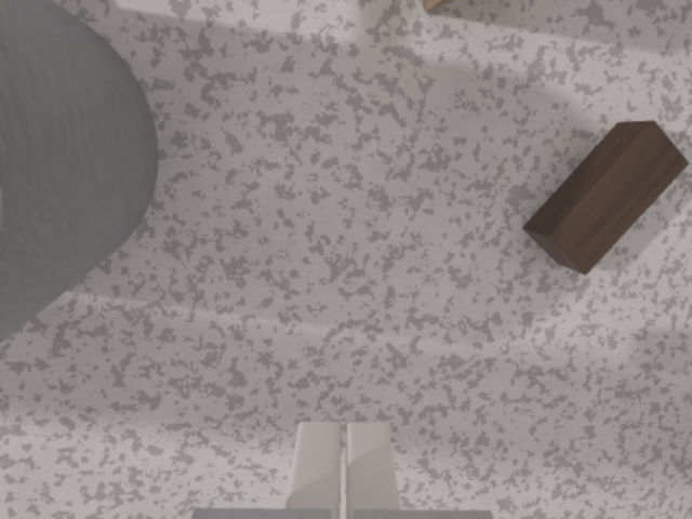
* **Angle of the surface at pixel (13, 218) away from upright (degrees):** 0
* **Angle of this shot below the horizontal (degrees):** 74
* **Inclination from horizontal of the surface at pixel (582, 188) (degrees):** 90
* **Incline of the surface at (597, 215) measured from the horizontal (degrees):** 0
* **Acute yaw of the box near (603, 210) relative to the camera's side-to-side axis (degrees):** 48
